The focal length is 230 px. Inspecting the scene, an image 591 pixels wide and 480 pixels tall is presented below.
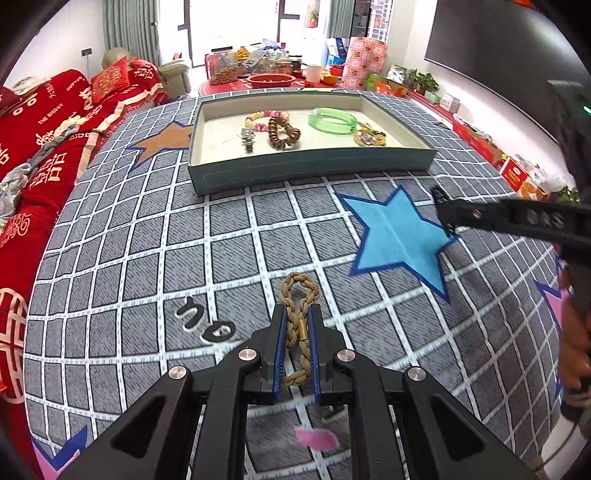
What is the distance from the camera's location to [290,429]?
9.9 cm

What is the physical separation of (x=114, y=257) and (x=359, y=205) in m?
0.23

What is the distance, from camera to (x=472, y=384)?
0.11 metres

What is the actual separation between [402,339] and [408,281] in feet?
0.15

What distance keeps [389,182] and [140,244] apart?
0.843ft

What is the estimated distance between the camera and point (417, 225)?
0.644ft

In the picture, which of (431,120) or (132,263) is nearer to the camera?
(132,263)

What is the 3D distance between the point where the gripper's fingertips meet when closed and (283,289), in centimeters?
1.8

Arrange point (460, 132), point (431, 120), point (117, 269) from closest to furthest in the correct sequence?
point (117, 269)
point (431, 120)
point (460, 132)

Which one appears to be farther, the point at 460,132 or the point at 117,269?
the point at 460,132

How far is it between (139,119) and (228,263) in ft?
1.49

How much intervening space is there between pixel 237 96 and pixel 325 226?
0.912 ft

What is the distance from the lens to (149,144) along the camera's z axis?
0.27 m

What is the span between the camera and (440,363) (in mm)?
122

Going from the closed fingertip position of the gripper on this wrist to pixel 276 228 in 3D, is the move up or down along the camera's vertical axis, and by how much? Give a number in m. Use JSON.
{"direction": "up", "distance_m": 0.054}

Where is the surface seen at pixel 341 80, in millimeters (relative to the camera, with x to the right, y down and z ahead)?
(494, -1953, 2014)

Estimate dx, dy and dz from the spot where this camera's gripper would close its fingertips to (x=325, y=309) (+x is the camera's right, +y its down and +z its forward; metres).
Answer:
(0.018, 0.002, 0.014)

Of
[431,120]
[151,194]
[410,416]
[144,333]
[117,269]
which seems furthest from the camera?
[431,120]

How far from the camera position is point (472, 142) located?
1.10m

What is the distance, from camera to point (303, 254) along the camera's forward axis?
16.8 cm

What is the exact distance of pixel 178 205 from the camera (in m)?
0.19

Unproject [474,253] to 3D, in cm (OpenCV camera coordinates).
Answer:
(18.0, 0.1, 18.2)

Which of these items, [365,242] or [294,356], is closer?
[294,356]

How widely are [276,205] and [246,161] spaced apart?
4.7 cm

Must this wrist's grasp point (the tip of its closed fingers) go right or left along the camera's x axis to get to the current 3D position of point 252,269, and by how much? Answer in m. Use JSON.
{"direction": "left", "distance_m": 0.032}

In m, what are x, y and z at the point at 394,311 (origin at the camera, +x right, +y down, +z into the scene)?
(0.067, 0.041, 0.146)

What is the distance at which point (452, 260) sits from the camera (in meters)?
0.17
